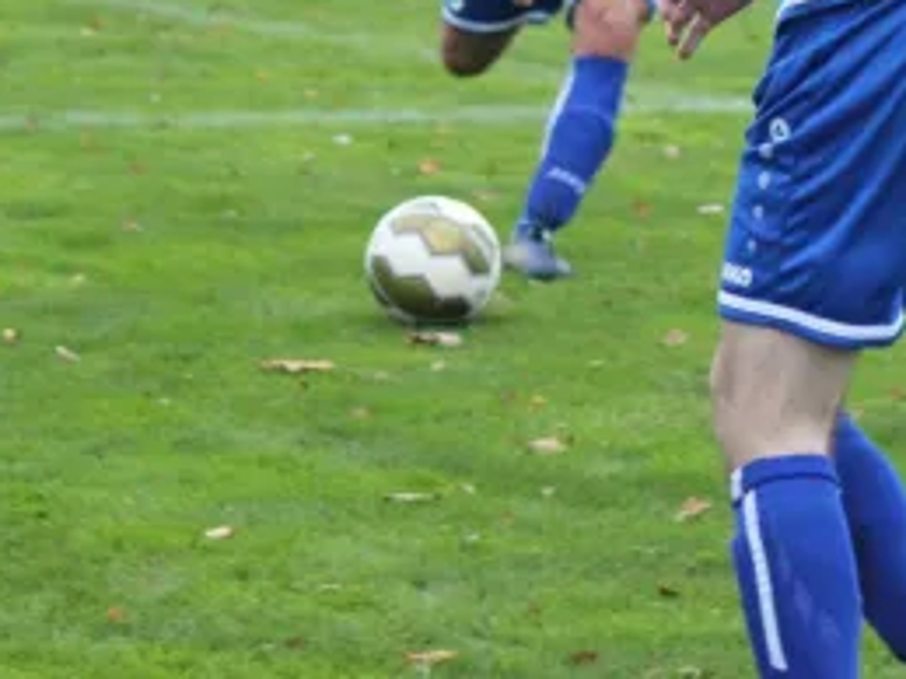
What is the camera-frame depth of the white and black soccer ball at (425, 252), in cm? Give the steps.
Opposite edges: (363, 260), (503, 260)
True size across the view ≈ 28.7 cm
Apparent size = 503 − 363 = 140 px
Focal length ≈ 6990 px
Depth = focal length × true size / apparent size = 6990 × 28.7 / 140 = 1433.0 cm
